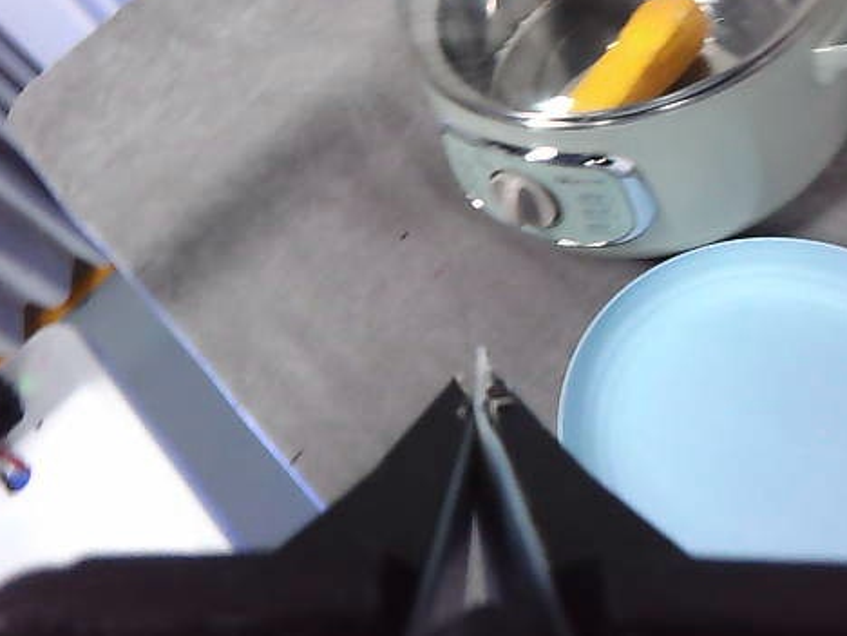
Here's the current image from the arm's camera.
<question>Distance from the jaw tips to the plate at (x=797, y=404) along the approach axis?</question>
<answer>About 23.1 centimeters along the axis.</answer>
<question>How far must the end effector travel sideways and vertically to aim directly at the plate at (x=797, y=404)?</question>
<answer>Move the gripper 15.8 centimeters right and 15.0 centimeters down.</answer>
